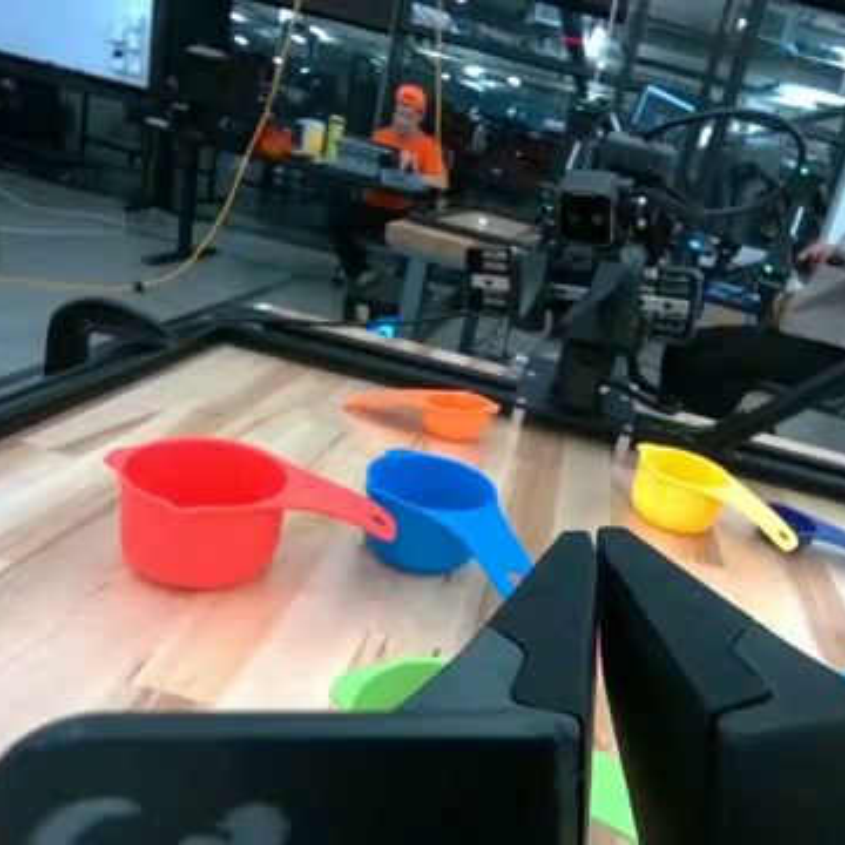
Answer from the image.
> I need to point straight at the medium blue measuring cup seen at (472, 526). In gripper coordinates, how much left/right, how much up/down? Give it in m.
left: 0.040 m, down: 0.144 m
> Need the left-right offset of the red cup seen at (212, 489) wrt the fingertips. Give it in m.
left: 0.187 m
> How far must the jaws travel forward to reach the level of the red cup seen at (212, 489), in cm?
around 29.5 cm
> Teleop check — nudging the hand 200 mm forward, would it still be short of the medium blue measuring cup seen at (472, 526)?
yes
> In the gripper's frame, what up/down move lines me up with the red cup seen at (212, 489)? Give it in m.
down: 0.122 m
